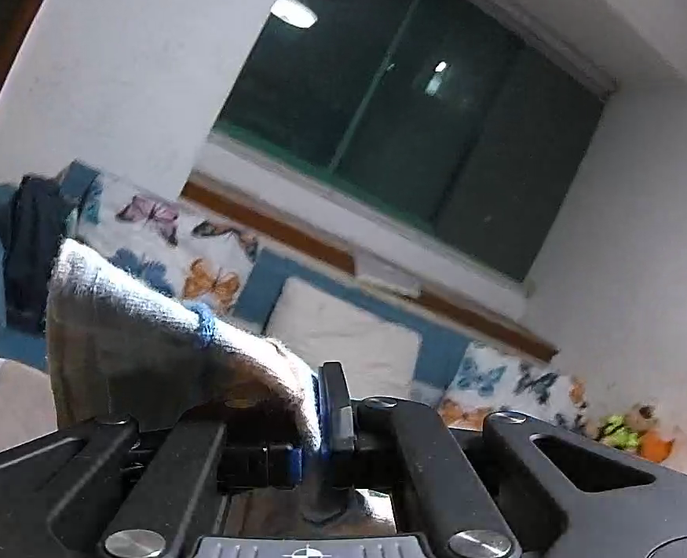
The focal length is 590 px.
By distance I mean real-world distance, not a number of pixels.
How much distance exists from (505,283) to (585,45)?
1.39 meters

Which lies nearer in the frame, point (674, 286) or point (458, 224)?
point (674, 286)

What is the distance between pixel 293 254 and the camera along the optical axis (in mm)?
2286

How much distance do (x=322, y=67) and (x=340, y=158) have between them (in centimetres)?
46.0

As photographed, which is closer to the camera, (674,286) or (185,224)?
(185,224)

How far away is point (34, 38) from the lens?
5.631 ft

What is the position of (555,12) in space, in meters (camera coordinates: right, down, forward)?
(1.105, -1.334, 2.647)

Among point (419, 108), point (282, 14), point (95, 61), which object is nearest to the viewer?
point (95, 61)

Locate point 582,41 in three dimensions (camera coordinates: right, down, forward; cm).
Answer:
(130.7, -125.3, 279.9)

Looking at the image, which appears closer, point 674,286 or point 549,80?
point 674,286

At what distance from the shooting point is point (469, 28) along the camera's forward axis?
2.82 m

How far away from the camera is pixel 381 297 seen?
2352mm

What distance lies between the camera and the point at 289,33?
8.528ft

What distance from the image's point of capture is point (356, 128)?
282.2 centimetres

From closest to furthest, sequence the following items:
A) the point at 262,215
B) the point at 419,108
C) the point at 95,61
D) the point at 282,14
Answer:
the point at 95,61
the point at 262,215
the point at 282,14
the point at 419,108

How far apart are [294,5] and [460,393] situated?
6.214 feet

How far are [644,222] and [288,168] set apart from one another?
1750 millimetres

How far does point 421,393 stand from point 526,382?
1.430 feet

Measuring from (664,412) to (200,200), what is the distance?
2.06 meters

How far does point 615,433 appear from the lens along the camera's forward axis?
7.217 ft

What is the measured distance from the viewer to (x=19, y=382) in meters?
0.60

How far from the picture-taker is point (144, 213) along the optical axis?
1.78 m

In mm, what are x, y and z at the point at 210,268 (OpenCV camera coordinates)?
(-428, -31, 1860)
